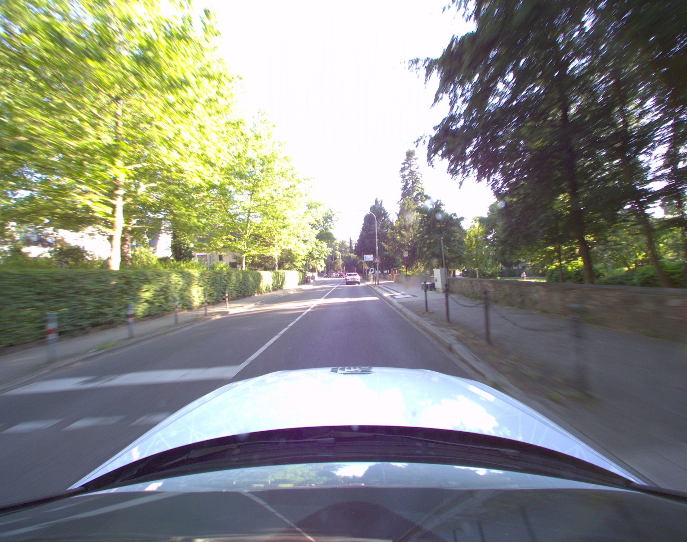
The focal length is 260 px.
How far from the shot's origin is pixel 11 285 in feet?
18.8

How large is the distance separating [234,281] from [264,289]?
5.92 meters

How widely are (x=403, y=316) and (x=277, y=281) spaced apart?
62.5 feet

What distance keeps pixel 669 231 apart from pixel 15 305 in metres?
14.7

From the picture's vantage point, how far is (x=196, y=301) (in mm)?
12379

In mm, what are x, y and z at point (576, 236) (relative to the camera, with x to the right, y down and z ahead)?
(8520, -1224, 9619)

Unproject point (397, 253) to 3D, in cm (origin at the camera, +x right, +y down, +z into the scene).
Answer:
(564, -183, 2943)

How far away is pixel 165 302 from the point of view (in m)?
10.5

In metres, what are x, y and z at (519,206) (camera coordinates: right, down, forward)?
(7.69, -2.80, 11.56)

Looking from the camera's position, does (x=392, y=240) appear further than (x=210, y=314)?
Yes

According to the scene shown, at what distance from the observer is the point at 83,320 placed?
23.8 feet

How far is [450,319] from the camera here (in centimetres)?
728

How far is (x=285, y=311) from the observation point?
1123cm

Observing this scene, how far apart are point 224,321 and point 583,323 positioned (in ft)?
35.0

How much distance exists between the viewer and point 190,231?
14.4 metres

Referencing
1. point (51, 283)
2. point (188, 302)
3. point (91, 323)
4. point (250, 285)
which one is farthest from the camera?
point (250, 285)

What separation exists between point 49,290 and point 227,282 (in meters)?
9.09

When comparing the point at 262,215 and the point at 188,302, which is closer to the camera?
the point at 188,302

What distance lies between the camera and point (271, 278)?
78.8 feet

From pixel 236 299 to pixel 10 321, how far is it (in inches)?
443

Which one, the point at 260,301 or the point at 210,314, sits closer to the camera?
the point at 210,314

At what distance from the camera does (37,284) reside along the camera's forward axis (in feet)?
20.8

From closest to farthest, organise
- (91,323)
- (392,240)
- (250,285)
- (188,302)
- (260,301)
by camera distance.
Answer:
(91,323)
(188,302)
(260,301)
(250,285)
(392,240)
